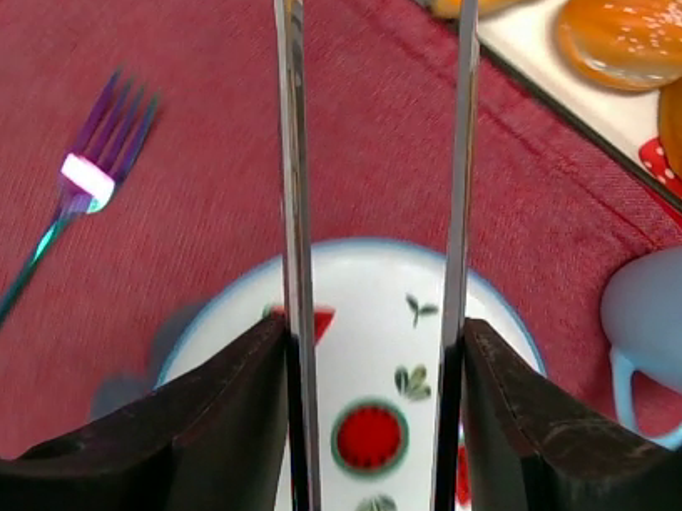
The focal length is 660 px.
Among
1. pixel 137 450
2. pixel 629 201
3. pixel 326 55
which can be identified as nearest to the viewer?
pixel 137 450

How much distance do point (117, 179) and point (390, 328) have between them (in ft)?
0.489

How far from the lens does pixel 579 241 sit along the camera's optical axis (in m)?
0.356

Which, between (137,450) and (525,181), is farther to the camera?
(525,181)

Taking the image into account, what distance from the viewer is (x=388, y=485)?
338 millimetres

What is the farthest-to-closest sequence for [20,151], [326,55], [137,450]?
1. [326,55]
2. [20,151]
3. [137,450]

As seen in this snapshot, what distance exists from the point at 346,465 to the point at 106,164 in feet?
0.612

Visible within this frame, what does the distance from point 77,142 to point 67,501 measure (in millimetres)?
283

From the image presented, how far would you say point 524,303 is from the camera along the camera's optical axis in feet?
1.150

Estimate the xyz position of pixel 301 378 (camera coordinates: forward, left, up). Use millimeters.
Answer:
(152, 9, -28)

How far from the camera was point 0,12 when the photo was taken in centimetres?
30.4

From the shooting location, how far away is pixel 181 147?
31.8 centimetres

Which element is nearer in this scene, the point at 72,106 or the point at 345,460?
the point at 72,106

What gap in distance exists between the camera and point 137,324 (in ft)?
1.038

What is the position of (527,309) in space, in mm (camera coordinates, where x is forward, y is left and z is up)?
(351, -102, -30)

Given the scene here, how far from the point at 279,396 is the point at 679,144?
0.318 metres

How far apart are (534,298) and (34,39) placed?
0.275 meters

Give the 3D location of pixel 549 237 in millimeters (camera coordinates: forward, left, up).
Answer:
(352, -114, 10)

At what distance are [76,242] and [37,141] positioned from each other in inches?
1.91

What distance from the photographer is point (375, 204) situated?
33.5cm

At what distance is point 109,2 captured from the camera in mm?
310

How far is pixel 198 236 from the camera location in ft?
1.051

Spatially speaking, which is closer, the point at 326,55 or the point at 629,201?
the point at 326,55
